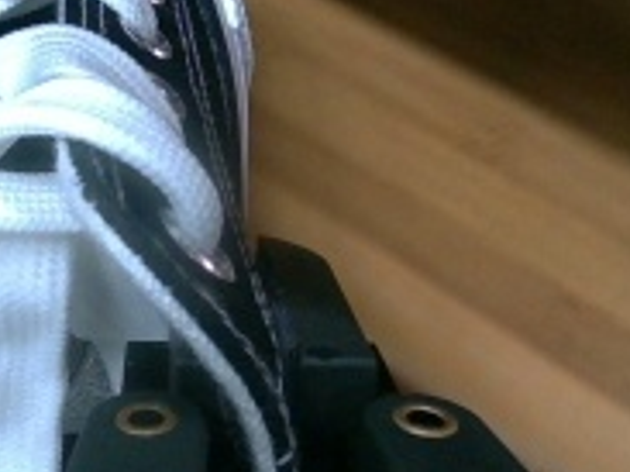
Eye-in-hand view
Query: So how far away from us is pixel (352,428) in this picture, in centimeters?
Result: 8 cm or so.
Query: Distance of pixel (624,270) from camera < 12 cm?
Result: No
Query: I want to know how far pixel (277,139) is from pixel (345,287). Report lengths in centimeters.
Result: About 5 cm apart.
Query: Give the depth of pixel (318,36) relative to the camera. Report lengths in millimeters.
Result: Maybe 224 mm.
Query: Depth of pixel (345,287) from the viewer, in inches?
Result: Its depth is about 7 in.
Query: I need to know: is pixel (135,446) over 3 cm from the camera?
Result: Yes
